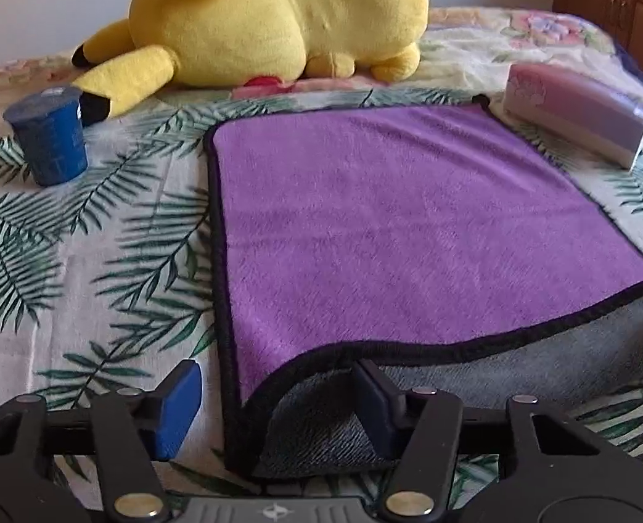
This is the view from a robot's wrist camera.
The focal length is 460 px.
What's the depth of the spot at (225, 169) in this frame?
(a) 6 in
(b) 27 in
(c) 13 in
(c)
Checking: how far is the spot at (540, 363) from the spot at (253, 348)?
(a) 5 in
(b) 10 in
(a)
Distance, the spot at (346, 346) to the spot at (47, 320)?
(a) 14 in
(b) 60 in
(c) 7 in
(d) 29 in
(c)
Measure the straight-line distance from the spot at (225, 169) to the spot at (196, 486).
(a) 5 in
(b) 2 in
(c) 9 in
(d) 1 in
(c)
How far away does the spot at (540, 363) sit from the point where this was shot?
(a) 4 in
(b) 8 in
(b)
which of the spot at (47, 320) and the spot at (346, 346) does the camera see from farther away
(a) the spot at (47, 320)
(b) the spot at (346, 346)
(a)
From where this photo was taken, how far away is the spot at (253, 348)?
(a) 8 in
(b) 4 in
(a)
